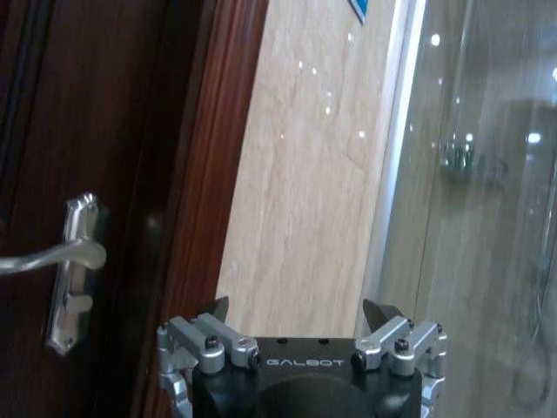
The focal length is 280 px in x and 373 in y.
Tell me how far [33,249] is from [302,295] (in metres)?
0.400

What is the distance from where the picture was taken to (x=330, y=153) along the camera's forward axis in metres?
0.560

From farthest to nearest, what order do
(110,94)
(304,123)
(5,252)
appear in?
(304,123) > (110,94) > (5,252)

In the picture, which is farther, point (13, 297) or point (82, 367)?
point (82, 367)

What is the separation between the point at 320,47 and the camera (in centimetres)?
50.2

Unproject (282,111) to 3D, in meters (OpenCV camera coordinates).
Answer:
(0.000, -0.118, 0.447)

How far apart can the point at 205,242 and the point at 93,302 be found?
6.21 inches

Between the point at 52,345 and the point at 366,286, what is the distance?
0.638 m

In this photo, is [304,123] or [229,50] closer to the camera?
[229,50]

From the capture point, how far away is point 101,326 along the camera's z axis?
0.365m

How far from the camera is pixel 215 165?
345 mm

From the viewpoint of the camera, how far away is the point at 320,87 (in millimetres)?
515

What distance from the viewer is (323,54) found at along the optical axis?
0.509m

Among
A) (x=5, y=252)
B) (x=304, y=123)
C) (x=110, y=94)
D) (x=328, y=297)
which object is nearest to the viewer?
(x=5, y=252)

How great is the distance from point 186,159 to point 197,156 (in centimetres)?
1.3

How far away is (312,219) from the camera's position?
0.538m

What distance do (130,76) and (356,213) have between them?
19.82 inches

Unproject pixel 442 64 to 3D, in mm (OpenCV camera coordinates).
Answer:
(434, -299, 763)

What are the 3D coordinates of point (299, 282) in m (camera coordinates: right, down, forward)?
(0.033, 0.100, 0.532)

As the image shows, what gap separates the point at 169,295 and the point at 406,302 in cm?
59.3

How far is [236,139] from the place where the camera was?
14.22 inches

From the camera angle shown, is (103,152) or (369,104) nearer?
(103,152)

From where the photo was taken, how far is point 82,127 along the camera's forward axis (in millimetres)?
332
